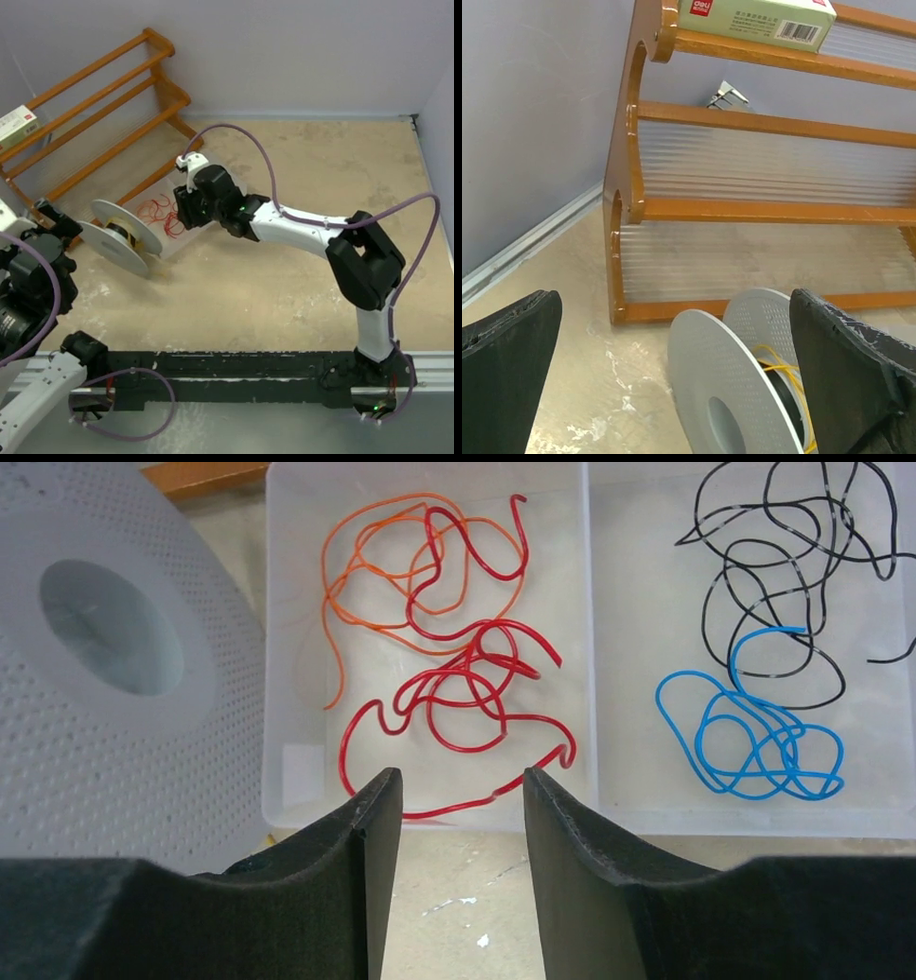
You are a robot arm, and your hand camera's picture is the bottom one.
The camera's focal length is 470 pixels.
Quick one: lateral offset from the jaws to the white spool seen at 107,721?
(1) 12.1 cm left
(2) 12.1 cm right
1
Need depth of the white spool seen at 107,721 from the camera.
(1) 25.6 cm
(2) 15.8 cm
2
